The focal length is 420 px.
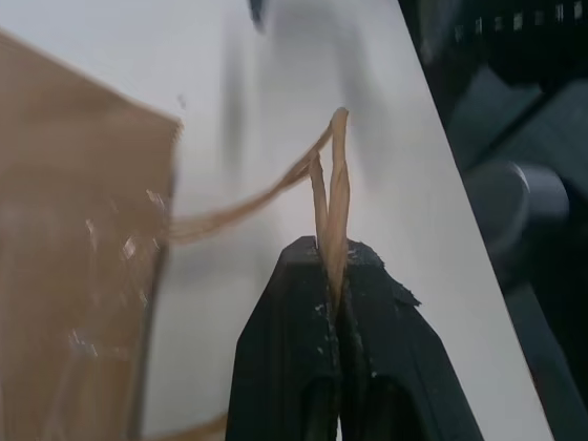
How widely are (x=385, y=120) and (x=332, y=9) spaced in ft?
0.369

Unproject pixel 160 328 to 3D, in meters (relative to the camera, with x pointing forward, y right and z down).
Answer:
(0.137, -0.044, 0.036)

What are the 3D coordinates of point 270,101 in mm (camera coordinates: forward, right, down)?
(233, -13, -68)

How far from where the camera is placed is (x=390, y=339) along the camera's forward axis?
63mm

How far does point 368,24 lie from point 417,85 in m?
0.066

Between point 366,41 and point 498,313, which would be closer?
point 498,313

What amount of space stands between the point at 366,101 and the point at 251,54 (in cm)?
8.2

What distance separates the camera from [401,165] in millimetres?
207

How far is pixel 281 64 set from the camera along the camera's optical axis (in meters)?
0.255

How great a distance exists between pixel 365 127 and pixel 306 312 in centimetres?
17.4

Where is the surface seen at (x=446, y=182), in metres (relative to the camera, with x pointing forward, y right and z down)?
(0.202, 0.074, -0.019)

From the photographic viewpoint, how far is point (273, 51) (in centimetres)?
26.2

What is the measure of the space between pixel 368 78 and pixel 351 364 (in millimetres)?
214

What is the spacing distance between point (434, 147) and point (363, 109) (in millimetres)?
45

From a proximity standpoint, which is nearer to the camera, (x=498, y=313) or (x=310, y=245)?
(x=310, y=245)

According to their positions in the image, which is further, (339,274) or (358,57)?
(358,57)

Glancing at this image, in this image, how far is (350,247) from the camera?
8.1 cm

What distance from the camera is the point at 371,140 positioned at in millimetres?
217

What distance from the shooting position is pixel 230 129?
21.6cm

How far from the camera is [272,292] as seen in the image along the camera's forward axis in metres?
0.072

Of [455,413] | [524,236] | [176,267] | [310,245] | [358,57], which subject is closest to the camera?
[455,413]

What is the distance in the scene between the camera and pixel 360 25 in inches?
10.76

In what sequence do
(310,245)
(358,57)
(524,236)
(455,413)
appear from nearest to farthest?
(455,413), (310,245), (358,57), (524,236)
